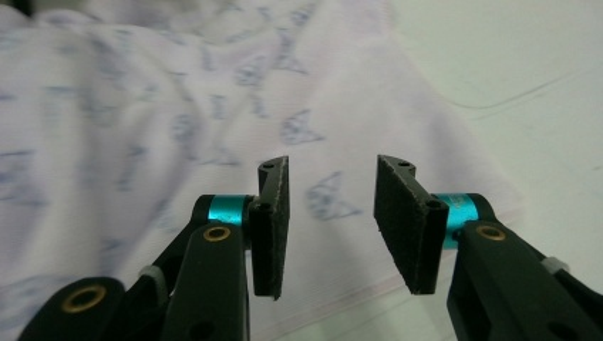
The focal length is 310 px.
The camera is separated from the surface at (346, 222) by 16.1 centimetres.
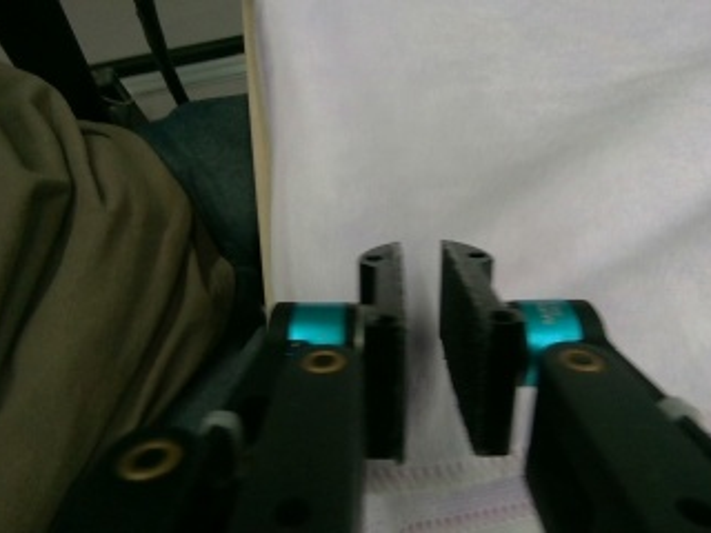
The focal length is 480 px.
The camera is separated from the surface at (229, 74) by 129.5 centimetres.
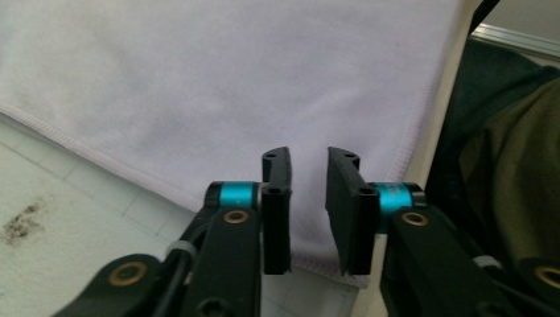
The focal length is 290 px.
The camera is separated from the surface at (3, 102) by 19.8 centimetres.
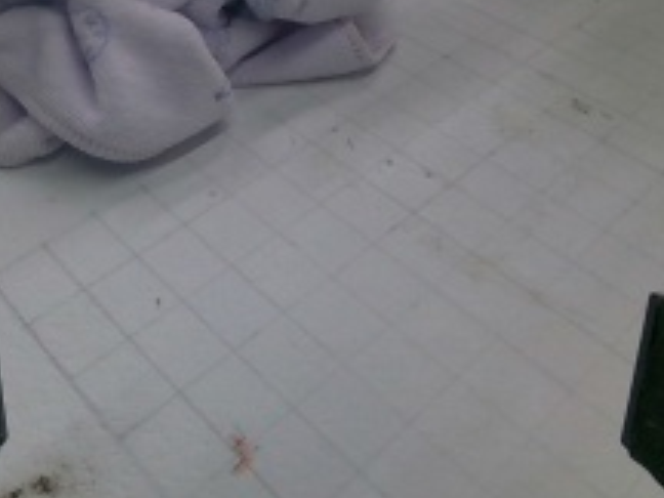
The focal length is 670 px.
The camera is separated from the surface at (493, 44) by 29.5 centimetres.
